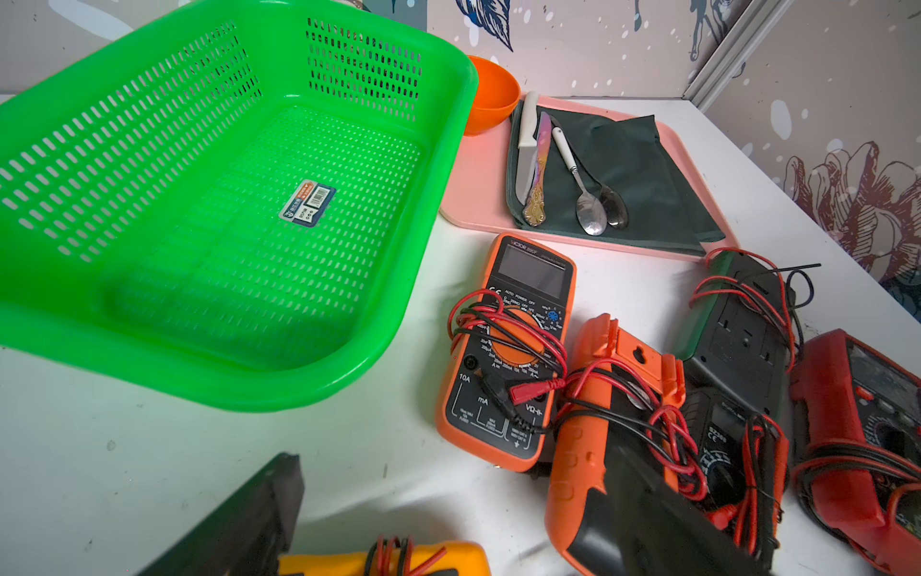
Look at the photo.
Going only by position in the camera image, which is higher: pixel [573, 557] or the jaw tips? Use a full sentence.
In the camera image, the jaw tips appear higher than pixel [573, 557].
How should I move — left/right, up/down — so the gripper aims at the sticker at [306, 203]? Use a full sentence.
You point straight at the sticker at [306, 203] after moving 14.5cm to the left and 0.8cm up.
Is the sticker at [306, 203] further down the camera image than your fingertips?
No.
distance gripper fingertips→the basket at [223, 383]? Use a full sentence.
The separation between the fingertips and the basket at [223, 383] measures 11.2cm.
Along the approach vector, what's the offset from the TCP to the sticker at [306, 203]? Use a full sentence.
Ignoring sideways offset, the sticker at [306, 203] is ahead of the fingertips along the approach axis by 25.3cm.
